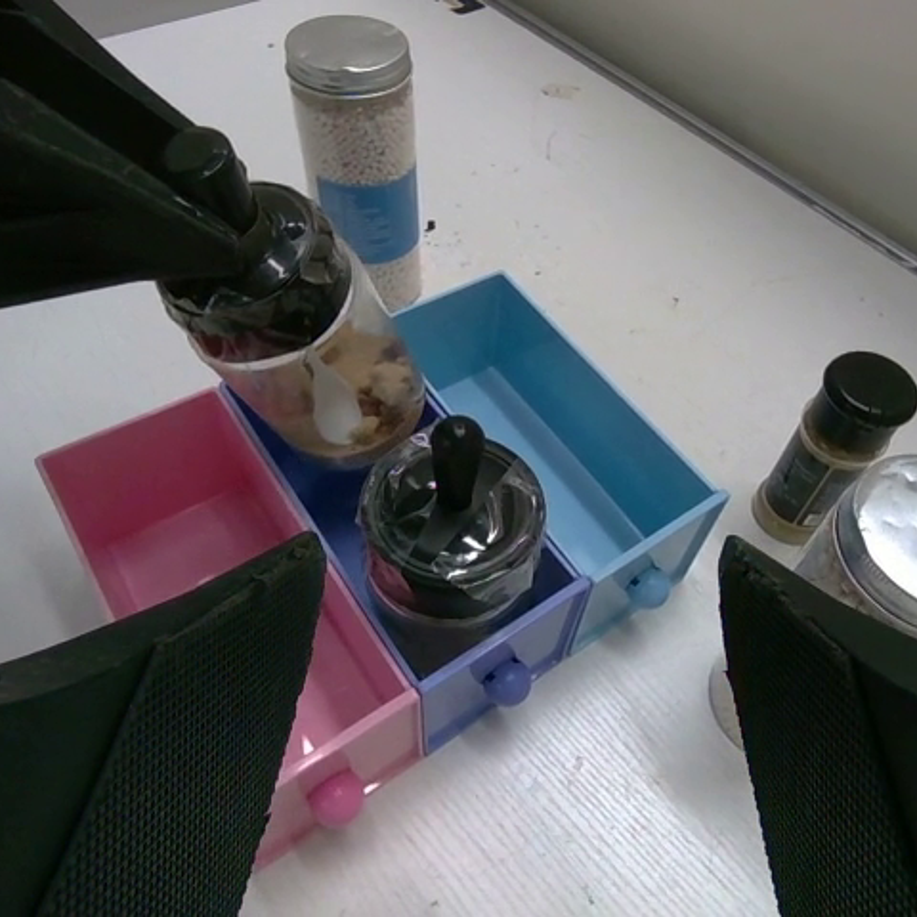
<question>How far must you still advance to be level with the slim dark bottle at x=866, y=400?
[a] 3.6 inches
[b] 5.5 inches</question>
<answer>[b]</answer>
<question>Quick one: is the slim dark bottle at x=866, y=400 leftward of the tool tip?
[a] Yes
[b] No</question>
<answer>[b]</answer>
